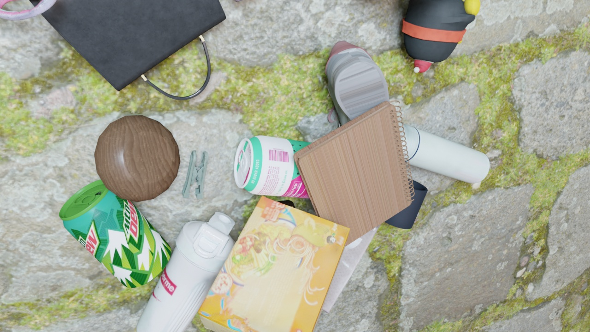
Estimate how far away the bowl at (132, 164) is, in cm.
56.0
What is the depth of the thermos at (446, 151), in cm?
77.3
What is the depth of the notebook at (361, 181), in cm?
64.2
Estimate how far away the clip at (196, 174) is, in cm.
63.2
